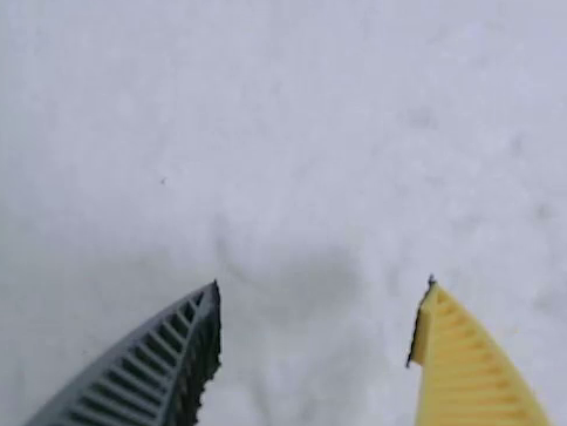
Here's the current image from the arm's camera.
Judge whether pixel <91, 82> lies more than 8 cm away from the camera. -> yes
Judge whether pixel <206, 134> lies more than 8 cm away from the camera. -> yes
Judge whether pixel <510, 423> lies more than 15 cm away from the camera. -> no
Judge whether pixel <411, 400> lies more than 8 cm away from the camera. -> yes
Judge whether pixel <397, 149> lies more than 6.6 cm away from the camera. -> yes
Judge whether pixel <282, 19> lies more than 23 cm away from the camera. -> no
